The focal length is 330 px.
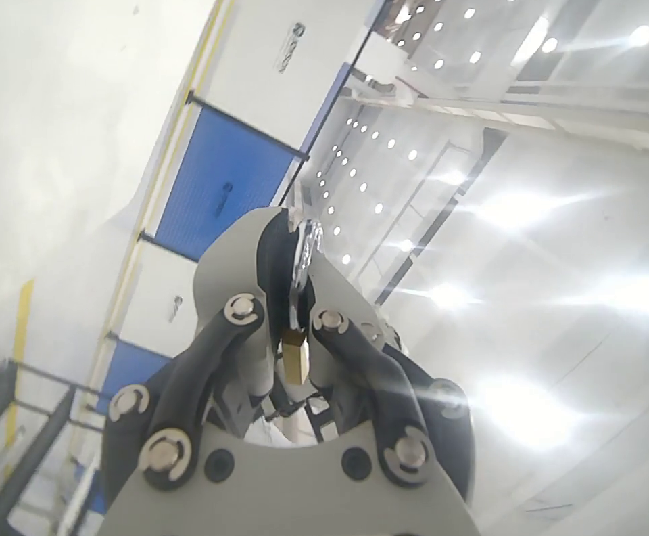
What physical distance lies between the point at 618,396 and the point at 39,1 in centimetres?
721.6

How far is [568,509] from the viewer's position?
5.498 meters

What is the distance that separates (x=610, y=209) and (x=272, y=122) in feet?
18.366

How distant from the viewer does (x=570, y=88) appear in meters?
5.242

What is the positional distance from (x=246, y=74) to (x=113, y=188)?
2.567m

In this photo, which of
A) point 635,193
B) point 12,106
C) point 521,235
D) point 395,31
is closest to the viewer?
point 12,106

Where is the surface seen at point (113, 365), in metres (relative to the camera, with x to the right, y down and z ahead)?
(-2.794, 1.297, 4.110)

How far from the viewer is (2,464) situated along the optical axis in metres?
2.327

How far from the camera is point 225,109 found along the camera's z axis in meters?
2.650

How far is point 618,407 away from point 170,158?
7.151m

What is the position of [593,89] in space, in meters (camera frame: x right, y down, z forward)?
(4.270, -2.799, 4.944)

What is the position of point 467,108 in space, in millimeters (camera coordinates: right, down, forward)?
(3029, -3355, 6732)

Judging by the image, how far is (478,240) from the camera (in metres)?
6.549

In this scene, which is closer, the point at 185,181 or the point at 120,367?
the point at 185,181

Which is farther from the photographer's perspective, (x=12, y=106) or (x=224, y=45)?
(x=224, y=45)

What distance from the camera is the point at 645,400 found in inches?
193.00

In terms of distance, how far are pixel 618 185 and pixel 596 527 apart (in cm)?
541.4

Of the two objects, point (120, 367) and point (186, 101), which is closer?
point (186, 101)

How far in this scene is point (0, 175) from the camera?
21.0 cm

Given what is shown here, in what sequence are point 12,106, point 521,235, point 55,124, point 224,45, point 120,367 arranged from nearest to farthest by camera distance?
point 12,106 → point 55,124 → point 224,45 → point 120,367 → point 521,235

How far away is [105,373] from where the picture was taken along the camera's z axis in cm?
416.9

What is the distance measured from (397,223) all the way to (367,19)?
555.8 cm

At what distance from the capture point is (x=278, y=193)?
10.204 ft
